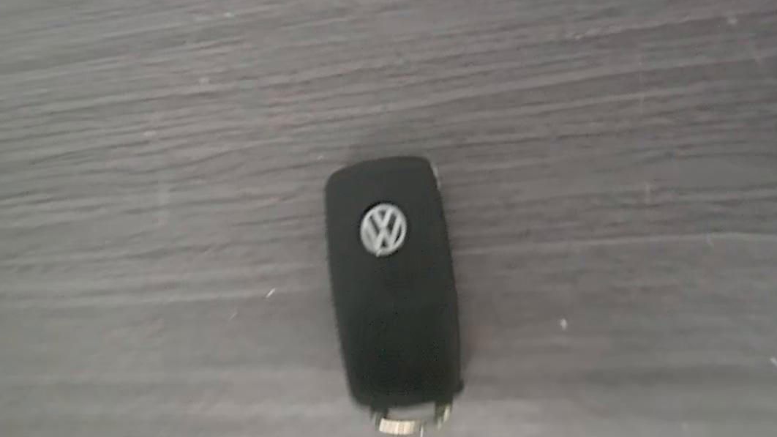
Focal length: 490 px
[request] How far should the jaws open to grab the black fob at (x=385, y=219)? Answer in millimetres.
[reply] About 32 millimetres, judging by the image.
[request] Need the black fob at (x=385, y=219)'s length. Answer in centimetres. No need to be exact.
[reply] It's 7 centimetres long.
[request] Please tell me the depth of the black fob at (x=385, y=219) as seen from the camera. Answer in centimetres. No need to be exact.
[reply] It's roughly 13 centimetres from the lens.
